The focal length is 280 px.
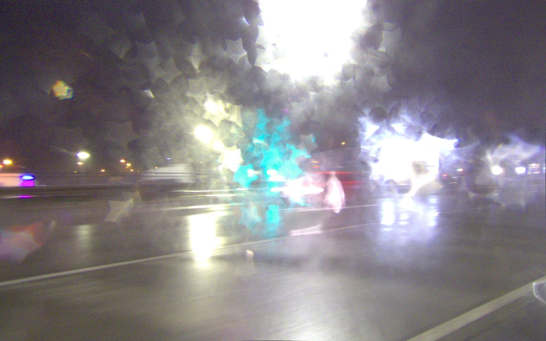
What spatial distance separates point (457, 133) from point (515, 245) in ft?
77.2

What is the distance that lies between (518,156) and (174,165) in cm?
3671

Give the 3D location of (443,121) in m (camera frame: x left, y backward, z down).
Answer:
(-16.18, -26.88, -4.75)

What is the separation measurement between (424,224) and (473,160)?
54.7 m

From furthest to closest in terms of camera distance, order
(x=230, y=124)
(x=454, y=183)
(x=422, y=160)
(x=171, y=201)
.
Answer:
(x=422, y=160)
(x=454, y=183)
(x=230, y=124)
(x=171, y=201)

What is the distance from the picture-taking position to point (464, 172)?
3095cm

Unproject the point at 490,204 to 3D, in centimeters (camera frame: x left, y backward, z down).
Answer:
(-927, -1207, 132)

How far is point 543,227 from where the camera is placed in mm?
7295

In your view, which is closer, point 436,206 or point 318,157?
point 436,206

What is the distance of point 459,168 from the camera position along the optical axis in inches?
1024

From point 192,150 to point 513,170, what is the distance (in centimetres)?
3974

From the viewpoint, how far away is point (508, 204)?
12.1 meters

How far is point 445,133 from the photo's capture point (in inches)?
1017

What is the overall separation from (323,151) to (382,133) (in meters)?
19.5

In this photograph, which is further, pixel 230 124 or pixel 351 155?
pixel 351 155

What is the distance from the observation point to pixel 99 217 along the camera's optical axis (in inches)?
334

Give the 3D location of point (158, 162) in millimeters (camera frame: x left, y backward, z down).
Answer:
(6944, -16663, -543)

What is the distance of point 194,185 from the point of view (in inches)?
484

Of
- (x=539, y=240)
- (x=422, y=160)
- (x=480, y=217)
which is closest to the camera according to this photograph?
(x=539, y=240)

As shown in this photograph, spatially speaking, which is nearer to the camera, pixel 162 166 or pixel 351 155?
pixel 162 166

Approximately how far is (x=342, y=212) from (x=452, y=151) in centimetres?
1925

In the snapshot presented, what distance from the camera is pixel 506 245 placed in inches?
222

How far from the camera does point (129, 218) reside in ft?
26.3
